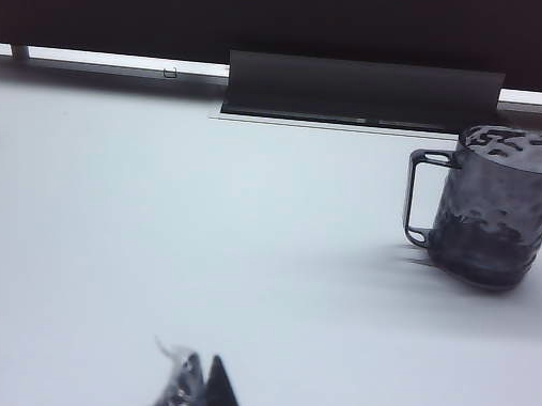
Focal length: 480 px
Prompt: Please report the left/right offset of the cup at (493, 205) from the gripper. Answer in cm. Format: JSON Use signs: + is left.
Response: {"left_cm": -17}

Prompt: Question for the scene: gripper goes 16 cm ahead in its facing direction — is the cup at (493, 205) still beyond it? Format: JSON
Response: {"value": true}

